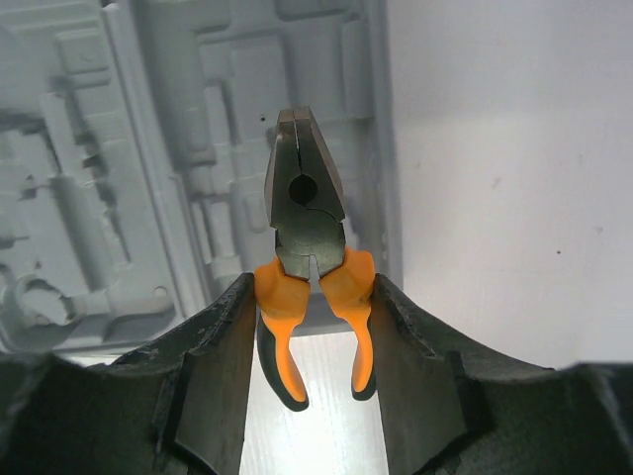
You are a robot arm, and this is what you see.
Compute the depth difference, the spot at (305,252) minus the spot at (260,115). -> About -6.3 cm.
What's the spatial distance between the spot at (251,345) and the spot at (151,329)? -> About 14.5 cm.
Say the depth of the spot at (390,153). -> About 19.4 cm.
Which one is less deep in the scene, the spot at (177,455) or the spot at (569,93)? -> The spot at (177,455).
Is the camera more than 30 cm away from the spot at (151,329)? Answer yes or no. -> No.
